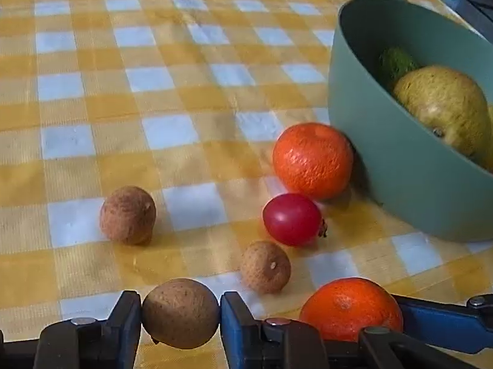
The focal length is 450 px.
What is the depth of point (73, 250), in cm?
21.2
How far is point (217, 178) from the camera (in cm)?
25.5
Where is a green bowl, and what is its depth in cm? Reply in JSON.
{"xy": [406, 170], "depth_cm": 21.2}
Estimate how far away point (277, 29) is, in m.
0.381
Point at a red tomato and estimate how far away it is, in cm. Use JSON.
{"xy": [292, 219], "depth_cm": 22.1}
